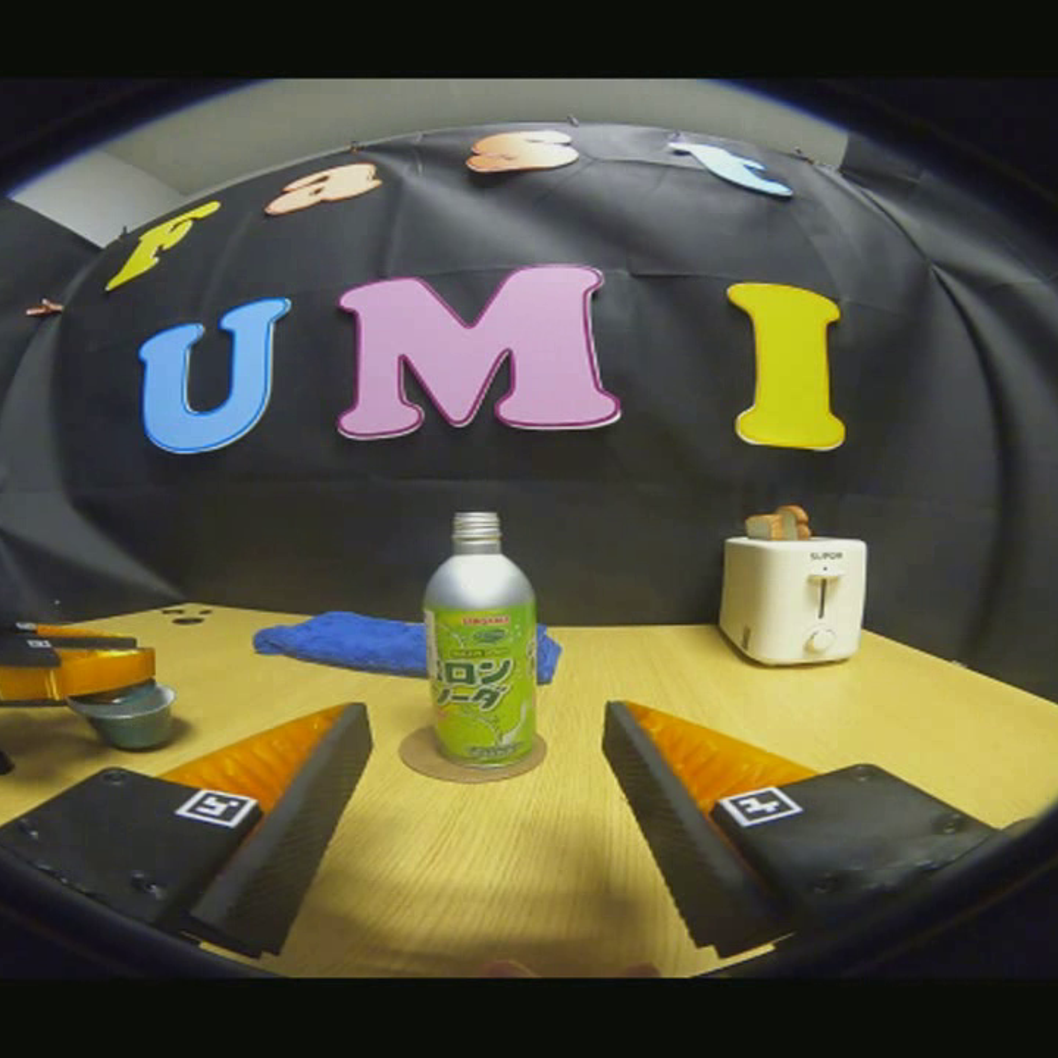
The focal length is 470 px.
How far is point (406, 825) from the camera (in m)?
0.211
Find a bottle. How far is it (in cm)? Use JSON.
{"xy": [482, 654], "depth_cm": 25.6}
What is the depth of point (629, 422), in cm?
56.9
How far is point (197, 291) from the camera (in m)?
0.593
